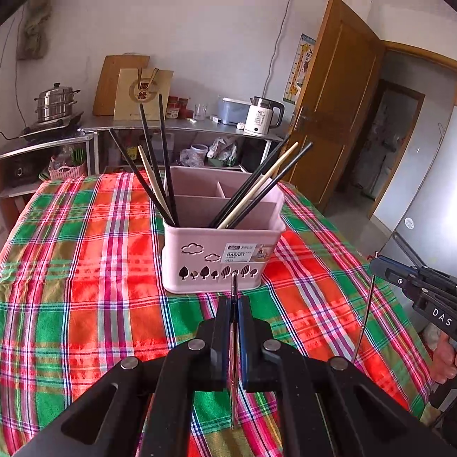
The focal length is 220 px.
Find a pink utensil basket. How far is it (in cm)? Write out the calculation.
Position in the image: (199, 259)
Endpoints: (164, 228), (280, 237)
Size in pixels = √((280 − 164)² + (237 − 228)²) = 116 px
Actual size ≈ 13.7 cm
Depth = focal length × actual size / size in pixels = 220 × 13.7 / 116 = 26.0 cm
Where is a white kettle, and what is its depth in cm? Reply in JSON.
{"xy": [260, 113], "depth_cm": 107.3}
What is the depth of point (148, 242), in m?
0.338
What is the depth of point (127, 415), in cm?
4.4
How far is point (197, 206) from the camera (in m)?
0.261
